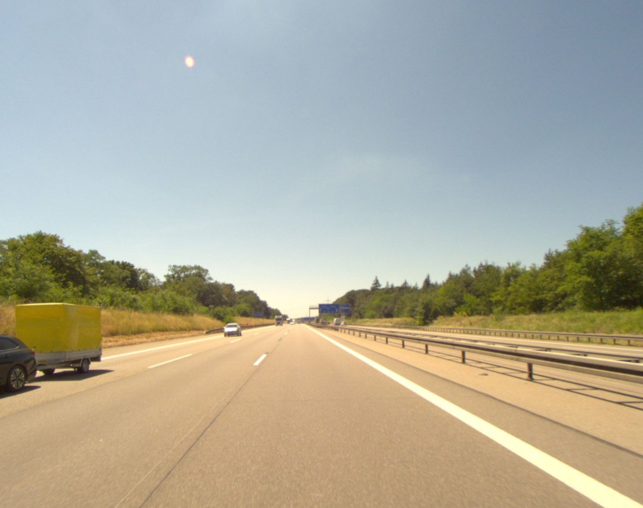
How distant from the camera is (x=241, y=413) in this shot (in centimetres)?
705

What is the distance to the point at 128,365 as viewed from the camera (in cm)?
1572

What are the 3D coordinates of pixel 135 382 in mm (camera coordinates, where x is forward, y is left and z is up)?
(10994, 5355, -3654)

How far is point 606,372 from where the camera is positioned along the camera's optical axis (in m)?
6.93

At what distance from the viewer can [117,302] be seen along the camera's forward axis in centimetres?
4625

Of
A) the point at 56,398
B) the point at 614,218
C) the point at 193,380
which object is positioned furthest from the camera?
the point at 614,218

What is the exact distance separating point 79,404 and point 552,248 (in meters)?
82.1

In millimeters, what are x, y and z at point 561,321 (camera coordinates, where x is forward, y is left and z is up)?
(44660, -24538, -7401)

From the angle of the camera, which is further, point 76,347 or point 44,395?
point 76,347

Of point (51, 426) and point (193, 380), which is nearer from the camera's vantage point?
point (51, 426)

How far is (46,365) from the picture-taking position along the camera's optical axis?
1144cm

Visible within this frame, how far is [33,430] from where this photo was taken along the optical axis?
19.4 feet

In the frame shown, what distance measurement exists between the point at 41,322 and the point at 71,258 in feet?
110

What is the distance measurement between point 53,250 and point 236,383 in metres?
37.5

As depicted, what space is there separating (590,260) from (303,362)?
4778 cm

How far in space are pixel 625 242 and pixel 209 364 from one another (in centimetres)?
5092

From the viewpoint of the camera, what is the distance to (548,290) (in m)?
67.7

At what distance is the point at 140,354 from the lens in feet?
70.1

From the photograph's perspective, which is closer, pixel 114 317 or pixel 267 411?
pixel 267 411

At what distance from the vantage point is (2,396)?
9.07m

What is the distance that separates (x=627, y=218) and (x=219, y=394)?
60.1 m

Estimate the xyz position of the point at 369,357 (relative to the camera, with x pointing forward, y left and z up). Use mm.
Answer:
(16925, -1886, -4345)

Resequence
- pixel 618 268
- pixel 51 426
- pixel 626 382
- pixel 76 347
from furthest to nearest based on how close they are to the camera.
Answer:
pixel 618 268
pixel 76 347
pixel 626 382
pixel 51 426
